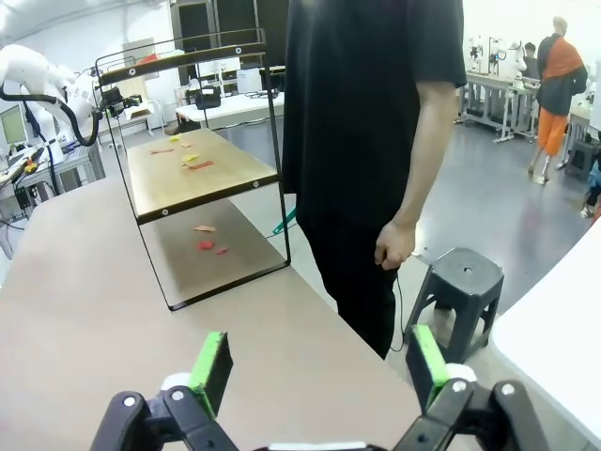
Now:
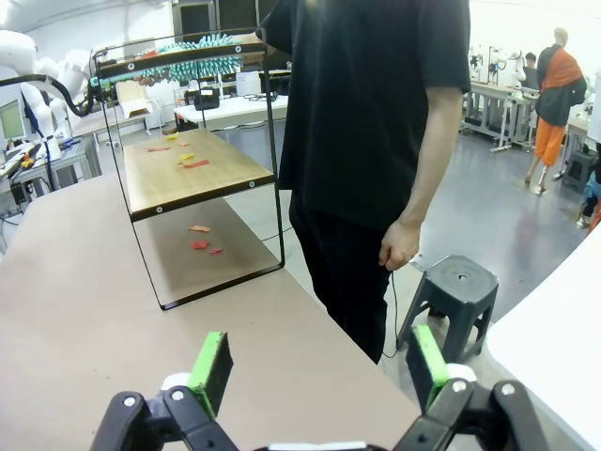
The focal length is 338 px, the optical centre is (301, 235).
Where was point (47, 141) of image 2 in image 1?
[49, 145]
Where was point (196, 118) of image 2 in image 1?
[198, 118]
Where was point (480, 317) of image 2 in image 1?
[486, 309]
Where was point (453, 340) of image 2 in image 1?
[459, 333]
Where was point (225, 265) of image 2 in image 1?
[232, 264]
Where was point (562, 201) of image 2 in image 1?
[566, 191]
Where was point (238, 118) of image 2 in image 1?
[239, 116]
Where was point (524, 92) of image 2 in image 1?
[525, 82]
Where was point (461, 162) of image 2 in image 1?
[464, 153]
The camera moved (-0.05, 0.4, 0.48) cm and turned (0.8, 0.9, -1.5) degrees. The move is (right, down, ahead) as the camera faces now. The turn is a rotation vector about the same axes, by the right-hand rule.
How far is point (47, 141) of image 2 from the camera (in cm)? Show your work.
Same point in image 1: (49, 145)
Lens distortion: too large to triangulate
Estimated depth ≈ 175.7 cm
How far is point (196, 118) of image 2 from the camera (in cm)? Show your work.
Same point in image 1: (198, 118)
Lens distortion: too large to triangulate
Estimated depth ≈ 172.5 cm
